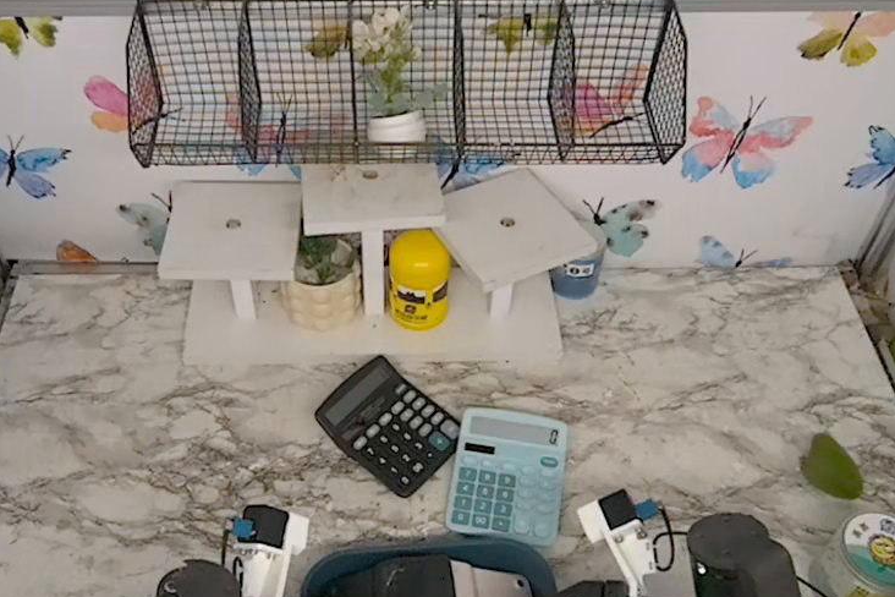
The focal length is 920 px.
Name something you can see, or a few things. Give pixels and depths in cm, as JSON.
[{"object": "white wooden riser shelf", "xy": [235, 300], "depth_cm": 114.0}]
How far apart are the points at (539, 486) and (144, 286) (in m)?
0.581
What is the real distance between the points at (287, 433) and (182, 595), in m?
0.459
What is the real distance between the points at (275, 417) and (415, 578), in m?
0.310
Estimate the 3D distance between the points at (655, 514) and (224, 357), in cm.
57.8
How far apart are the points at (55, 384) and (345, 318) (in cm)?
35.9
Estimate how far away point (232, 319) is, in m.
1.156
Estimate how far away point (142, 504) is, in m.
1.013
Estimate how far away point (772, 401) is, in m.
1.099
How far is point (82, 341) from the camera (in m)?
1.163
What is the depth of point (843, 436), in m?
1.066
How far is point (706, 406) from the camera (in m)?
1.097
